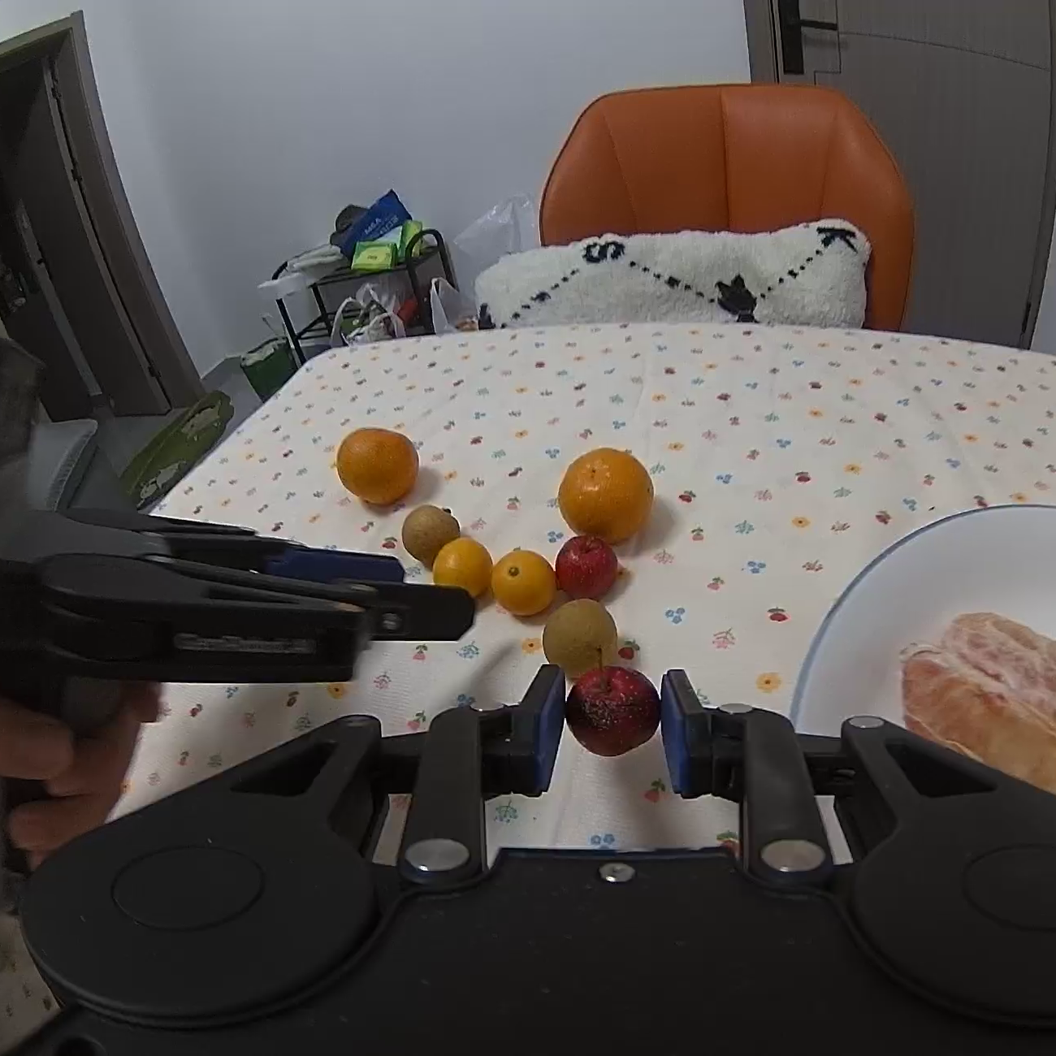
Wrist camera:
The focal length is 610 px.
**Question:** To bring the camera into contact with one of the red fruit at x=610, y=709 or the small orange fruit at x=606, y=489, which needs less travel?
**Answer:** the red fruit

**Question:** If the photo is revealed on screen with a downward wipe, which of the red fruit at x=610, y=709 or the small orange fruit at x=606, y=489 shows up first?
**Answer:** the small orange fruit

**Question:** If the image is read out row by row starting from the top, is the small orange fruit at x=606, y=489 reached before the red fruit at x=610, y=709?
**Answer:** yes

